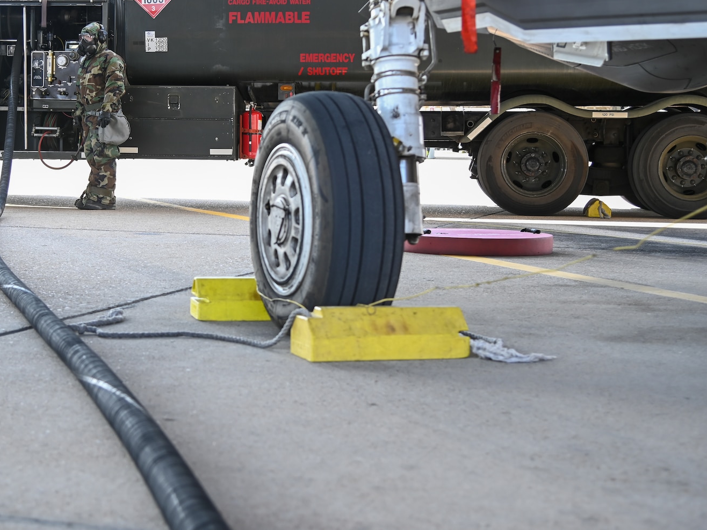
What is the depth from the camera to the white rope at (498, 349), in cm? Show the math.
Opposite edges: (460, 333), (554, 356)
Physical size across the line of sight ≈ 27.0 cm
Apparent size = √((554 − 460)² + (356 − 333)²) = 97 px
Focal length ≈ 830 px
Depth = focal length × physical size / apparent size = 830 × 27.0 / 97 = 231.0 cm
